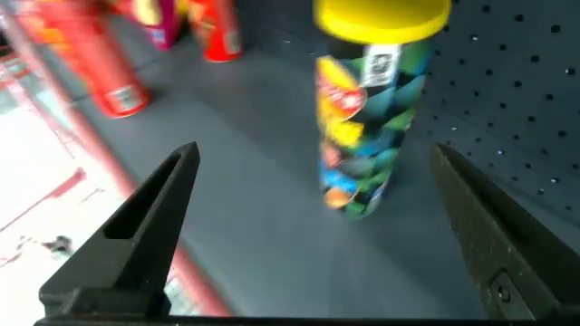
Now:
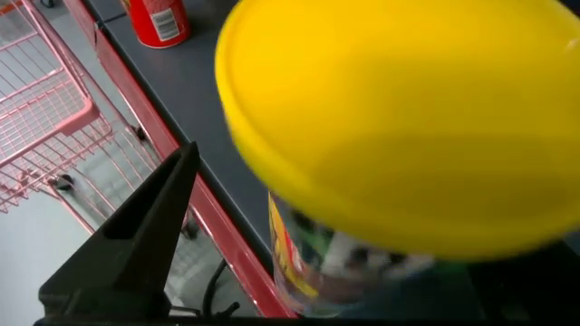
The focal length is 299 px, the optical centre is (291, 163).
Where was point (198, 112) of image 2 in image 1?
[152, 170]
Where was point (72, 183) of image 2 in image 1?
[64, 246]
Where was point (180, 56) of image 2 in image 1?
[137, 124]
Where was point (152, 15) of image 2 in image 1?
[108, 95]
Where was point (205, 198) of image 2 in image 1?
hidden
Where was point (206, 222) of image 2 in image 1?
hidden
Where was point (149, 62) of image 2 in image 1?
[111, 132]
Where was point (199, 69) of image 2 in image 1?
[153, 132]
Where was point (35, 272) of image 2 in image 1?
out of view
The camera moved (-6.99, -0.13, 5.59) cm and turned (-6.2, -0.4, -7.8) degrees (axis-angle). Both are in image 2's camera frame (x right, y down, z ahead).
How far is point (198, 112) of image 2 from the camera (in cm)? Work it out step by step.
Same point in image 1: (152, 170)
Lens distortion: small
With the camera's turn undone = (152, 170) rotated by (6.2, 0.4, 7.8) degrees = (156, 119)
Disparity in x = 156 − 198 = -42 px
Pixels from centre = 156 − 291 = -135 px
Depth = (focal length × move right − pixels from centre × move ahead) / disparity = (299 × (-6.99) − (-135) × 5.59) / (-42) = (-2090.01 − (-754.65)) / (-42) = -1335.36 / (-42) = 31.8 cm
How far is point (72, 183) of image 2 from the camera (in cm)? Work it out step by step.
Same point in image 1: (64, 246)
Lens distortion: small
With the camera's turn undone = (64, 246) rotated by (6.2, 0.4, 7.8) degrees = (65, 181)
Disparity in x = 65 − 72 = -7 px, too small to triangulate
Depth by eye ≈ 121.1 cm
